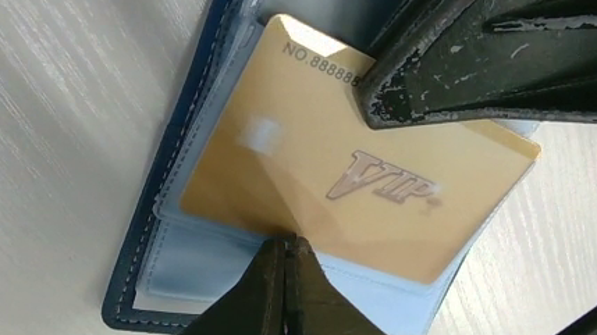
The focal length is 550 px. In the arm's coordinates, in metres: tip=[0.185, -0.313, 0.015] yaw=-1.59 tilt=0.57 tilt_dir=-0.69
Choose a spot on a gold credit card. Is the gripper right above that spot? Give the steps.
Gold credit card: at (384, 200)
Going straight down, the gripper lands at: (280, 243)
Error right in the image ≈ 0.027 m
Error up in the image ≈ 0.013 m
Image right, in the arm's axes = (cos(yaw), sin(yaw)) = (cos(-1.59), sin(-1.59)) = (-0.019, -1.000)
Image up, in the arm's axes = (-sin(yaw), cos(yaw)) = (1.000, -0.019)
Move = error right · image right + error up · image up = 0.027 · (-0.019, -1.000) + 0.013 · (1.000, -0.019) = (0.012, -0.027) m
Target = tip + move = (0.185, -0.313) + (0.012, -0.027) = (0.197, -0.340) m
Length of the move = √(0.012² + (-0.027)²) = 0.030 m
Lined up (within 0.02 m)? 0.030 ≥ 0.02, so no
